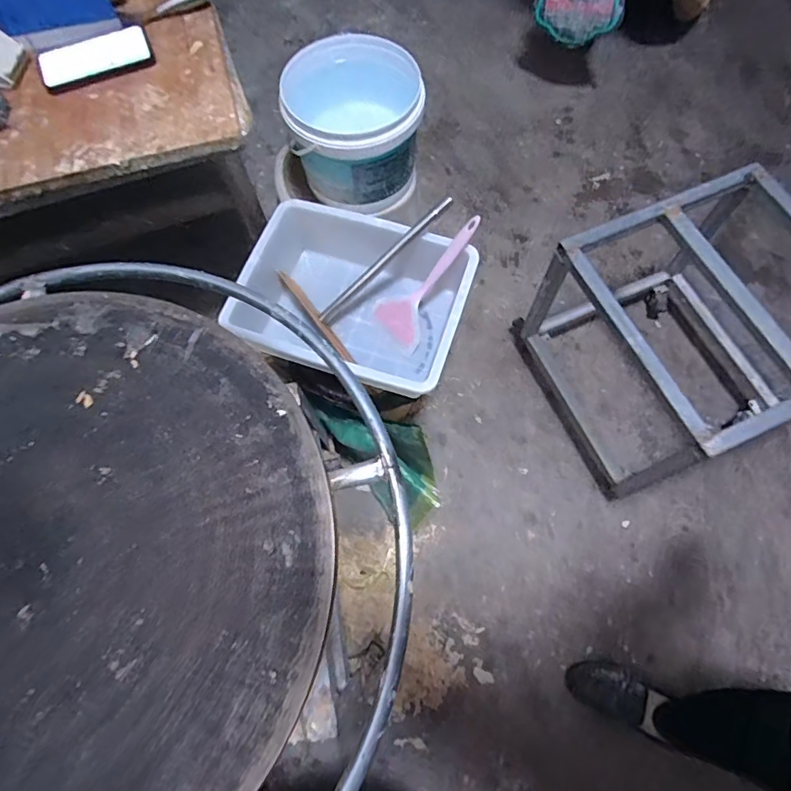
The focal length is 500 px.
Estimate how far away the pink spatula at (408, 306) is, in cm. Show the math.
Edge pixels: (477, 215), (408, 350)
True size parallel to the image plane: about 25.0 cm
Size in the image = sqrt((477 - 408)^2 + (350 - 215)^2) = 152 px
Distance = focal length * true size / size in the image = 500 * 25.0 / 152 = 82.2 cm
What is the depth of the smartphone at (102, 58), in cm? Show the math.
Edge pixels: (41, 74), (149, 42)
True size parallel to the image plane: about 16.5 cm
Size in the image = sqrt((149 - 41)^2 + (74 - 42)^2) = 113 px
Distance = focal length * true size / size in the image = 500 * 16.5 / 113 = 73.0 cm
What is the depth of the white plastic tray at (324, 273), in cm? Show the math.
Edge pixels: (246, 261), (458, 326)
True size parallel to the image plane: about 38.3 cm
Size in the image = sqrt((458 - 246)^2 + (326 - 261)^2) = 222 px
Distance = focal length * true size / size in the image = 500 * 38.3 / 222 = 86.3 cm
